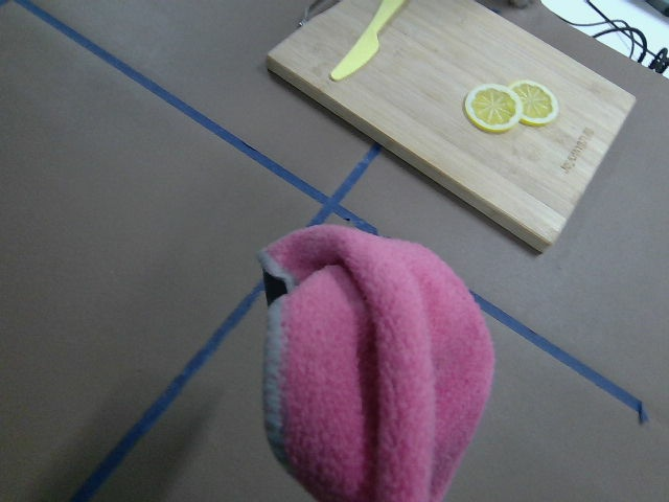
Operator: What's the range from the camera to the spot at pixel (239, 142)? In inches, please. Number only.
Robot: 17.7
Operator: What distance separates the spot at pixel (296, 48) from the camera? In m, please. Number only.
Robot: 0.492
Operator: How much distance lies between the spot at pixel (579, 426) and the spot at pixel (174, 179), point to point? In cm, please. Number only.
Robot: 39.1
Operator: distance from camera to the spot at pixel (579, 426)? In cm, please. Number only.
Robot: 37.7
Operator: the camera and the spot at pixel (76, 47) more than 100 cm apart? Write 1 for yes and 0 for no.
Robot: 0
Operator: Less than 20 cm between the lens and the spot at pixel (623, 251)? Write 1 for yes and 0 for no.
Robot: 0
